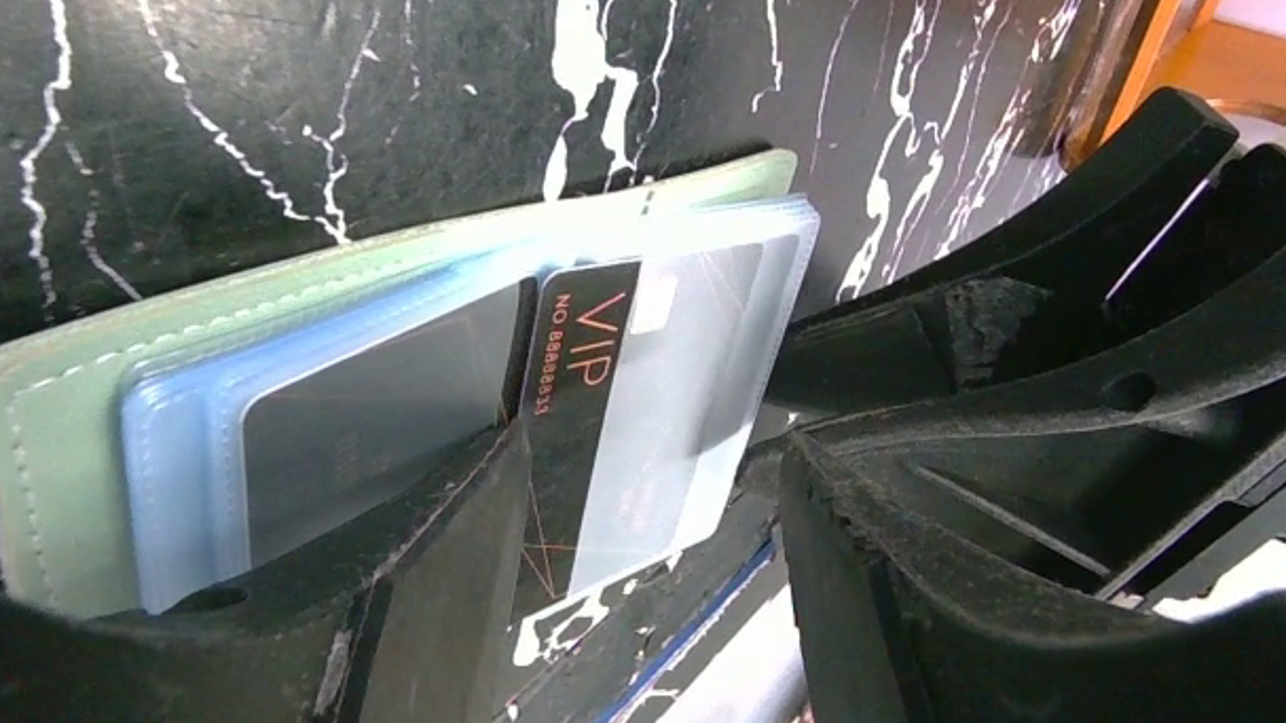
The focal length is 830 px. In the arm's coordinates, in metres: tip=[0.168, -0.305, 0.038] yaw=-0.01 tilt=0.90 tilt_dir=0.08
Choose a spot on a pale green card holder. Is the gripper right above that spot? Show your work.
Pale green card holder: at (102, 383)
Spot straight below the gripper: (582, 405)
Gap right in the picture ~ -0.062 m
Gap up in the picture ~ 0.056 m
Picture right, in the arm's axes = (cos(yaw), sin(yaw)) = (cos(-0.01), sin(-0.01)) = (1.000, -0.010)
Picture up, in the arm's axes = (-sin(yaw), cos(yaw)) = (0.010, 1.000)
Move = gap right * picture right + gap up * picture up = -0.062 * (1.000, -0.010) + 0.056 * (0.010, 1.000) = (-0.061, 0.057) m
Goal = tip + move = (0.168, -0.305) + (-0.061, 0.057) = (0.107, -0.248) m
Length of the move = sqrt((-0.061)**2 + 0.057**2) = 0.083 m
Lined up (within 0.02 m)? 0.083 >= 0.02, so no
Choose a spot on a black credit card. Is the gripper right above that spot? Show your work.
Black credit card: at (572, 383)
Spot straight below the gripper: (582, 405)
Gap right in the picture ~ -0.001 m
Gap up in the picture ~ 0.006 m
Picture right, in the arm's axes = (cos(yaw), sin(yaw)) = (cos(-0.01), sin(-0.01)) = (1.000, -0.010)
Picture up, in the arm's axes = (-sin(yaw), cos(yaw)) = (0.010, 1.000)
Move = gap right * picture right + gap up * picture up = -0.001 * (1.000, -0.010) + 0.006 * (0.010, 1.000) = (-0.001, 0.006) m
Goal = tip + move = (0.168, -0.305) + (-0.001, 0.006) = (0.167, -0.299) m
Length of the move = sqrt((-0.001)**2 + 0.006**2) = 0.006 m
Lined up (within 0.02 m)? 0.006 < 0.02, so yes
